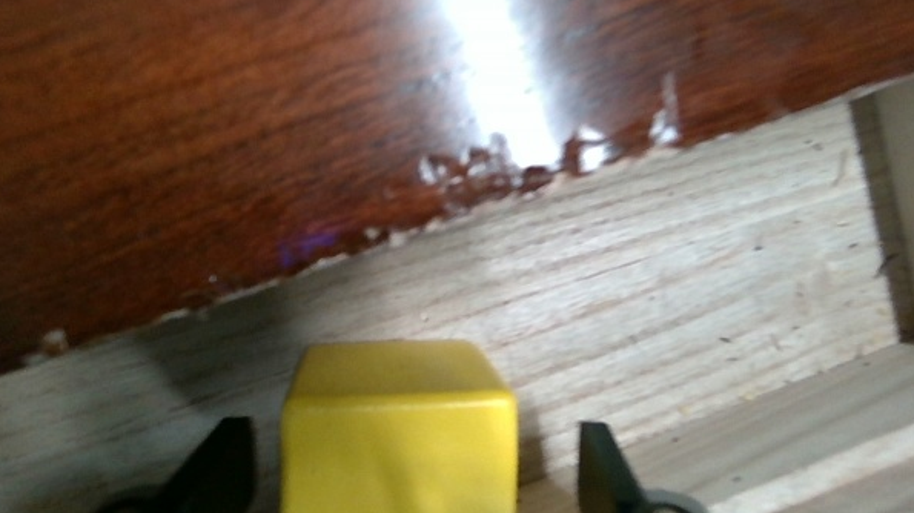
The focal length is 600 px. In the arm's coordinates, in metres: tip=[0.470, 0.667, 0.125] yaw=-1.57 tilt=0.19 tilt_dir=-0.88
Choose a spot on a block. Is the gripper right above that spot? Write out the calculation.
Block: pixel (398, 469)
Where the gripper would land: (420, 439)
Error right in the picture ~ -0.009 m
Error up in the picture ~ 0.012 m, after correcting for the viewing angle (in raw pixels, the point is below the landing spot)
Picture right, in the arm's axes = (cos(yaw), sin(yaw)) = (cos(-1.57), sin(-1.57)) = (0.001, -1.000)
Picture up, in the arm's axes = (-sin(yaw), cos(yaw)) = (1.000, 0.001)
Move = error right * picture right + error up * picture up = -0.009 * (0.001, -1.000) + 0.012 * (1.000, 0.001) = (0.012, 0.009) m
Target = tip + move = (0.470, 0.667) + (0.012, 0.009) = (0.482, 0.676) m
Length of the move = sqrt(0.012**2 + 0.009**2) = 0.015 m
Lined up (within 0.02 m)? 0.015 < 0.02, so yes
